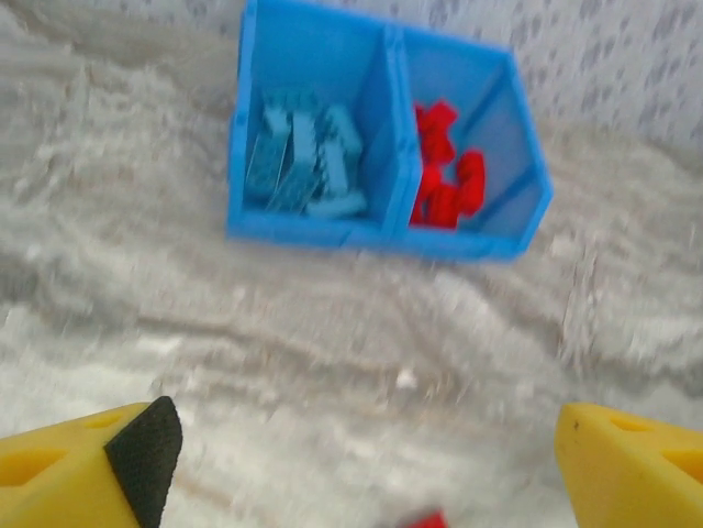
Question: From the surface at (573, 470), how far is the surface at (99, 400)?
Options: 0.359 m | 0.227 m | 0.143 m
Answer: 0.359 m

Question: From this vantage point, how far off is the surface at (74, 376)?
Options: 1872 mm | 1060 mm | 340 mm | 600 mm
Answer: 340 mm

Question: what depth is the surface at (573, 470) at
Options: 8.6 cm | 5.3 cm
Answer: 8.6 cm

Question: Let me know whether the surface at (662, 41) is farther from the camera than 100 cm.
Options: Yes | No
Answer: No

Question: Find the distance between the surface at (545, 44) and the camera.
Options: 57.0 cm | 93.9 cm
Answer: 57.0 cm

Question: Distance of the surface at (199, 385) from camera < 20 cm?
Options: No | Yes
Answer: No

